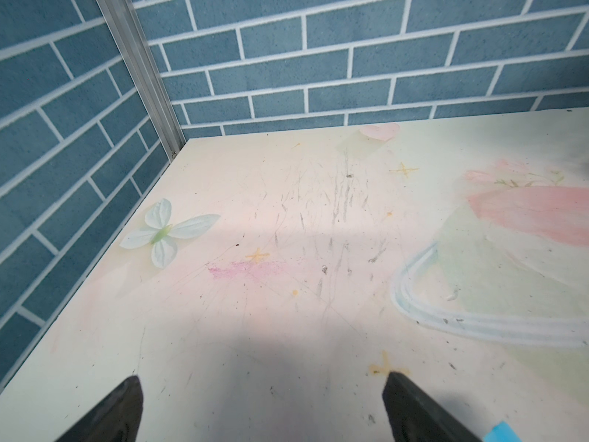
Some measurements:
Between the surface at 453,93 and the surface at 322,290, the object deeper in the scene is the surface at 453,93.
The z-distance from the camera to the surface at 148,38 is 37 centimetres.
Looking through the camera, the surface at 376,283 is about 21 centimetres away.
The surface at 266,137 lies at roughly 41 centimetres from the camera.
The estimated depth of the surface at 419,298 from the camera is 20 centimetres.
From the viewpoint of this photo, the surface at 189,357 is 18 centimetres away.
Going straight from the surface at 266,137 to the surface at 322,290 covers 28 centimetres.
